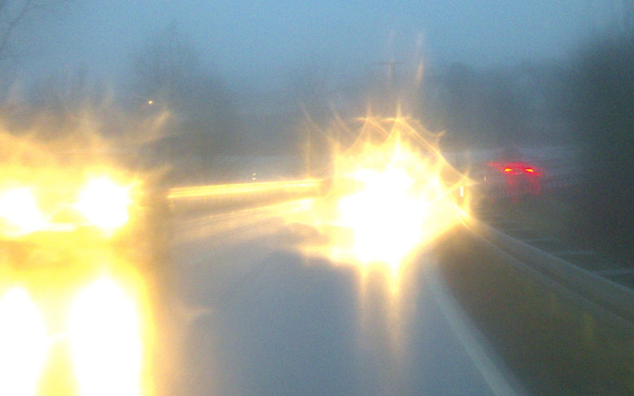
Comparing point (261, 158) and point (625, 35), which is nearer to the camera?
point (625, 35)

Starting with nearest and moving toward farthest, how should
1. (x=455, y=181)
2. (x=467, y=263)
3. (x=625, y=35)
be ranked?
1. (x=467, y=263)
2. (x=455, y=181)
3. (x=625, y=35)

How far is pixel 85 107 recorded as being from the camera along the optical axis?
1918 inches

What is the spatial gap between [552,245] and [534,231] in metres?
2.09

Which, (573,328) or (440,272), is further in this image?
(440,272)

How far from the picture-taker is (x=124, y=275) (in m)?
19.5

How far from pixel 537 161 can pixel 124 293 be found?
203 feet

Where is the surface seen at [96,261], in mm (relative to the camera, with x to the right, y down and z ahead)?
(-3117, 887, 19293)

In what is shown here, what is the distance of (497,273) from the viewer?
64.8 feet

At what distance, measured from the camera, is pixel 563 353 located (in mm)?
11498

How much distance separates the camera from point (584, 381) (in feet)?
32.3

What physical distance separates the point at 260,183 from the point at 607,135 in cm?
1536

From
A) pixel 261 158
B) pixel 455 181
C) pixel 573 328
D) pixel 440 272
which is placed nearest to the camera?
pixel 573 328

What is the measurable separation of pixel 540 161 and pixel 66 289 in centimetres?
6223

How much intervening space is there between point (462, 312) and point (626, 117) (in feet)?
84.6

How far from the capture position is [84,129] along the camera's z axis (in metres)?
49.5

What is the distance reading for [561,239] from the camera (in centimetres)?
1346

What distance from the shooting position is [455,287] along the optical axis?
667 inches

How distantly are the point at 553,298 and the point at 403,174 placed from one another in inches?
1907

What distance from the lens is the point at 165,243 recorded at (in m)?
20.5

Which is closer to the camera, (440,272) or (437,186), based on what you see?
(440,272)

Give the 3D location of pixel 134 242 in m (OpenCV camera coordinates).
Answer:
(-2.60, 0.64, 19.51)

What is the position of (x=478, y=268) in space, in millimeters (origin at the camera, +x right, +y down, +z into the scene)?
(2341, 1015, 19885)
